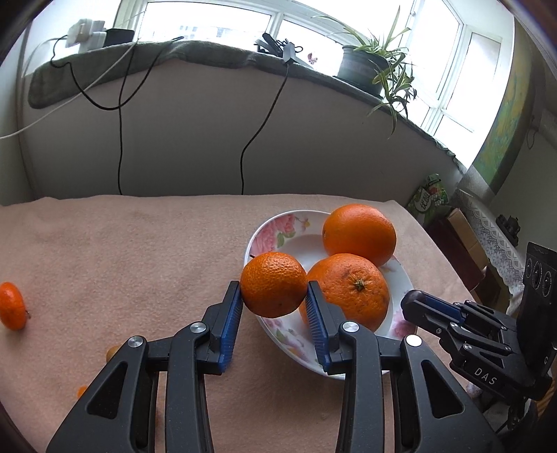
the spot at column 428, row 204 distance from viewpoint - 657 millimetres
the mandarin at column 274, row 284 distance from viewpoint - 102 millimetres
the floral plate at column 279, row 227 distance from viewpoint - 210 millimetres
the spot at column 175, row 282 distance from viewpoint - 163 millimetres
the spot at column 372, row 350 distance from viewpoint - 62 millimetres
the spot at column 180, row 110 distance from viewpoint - 281 millimetres
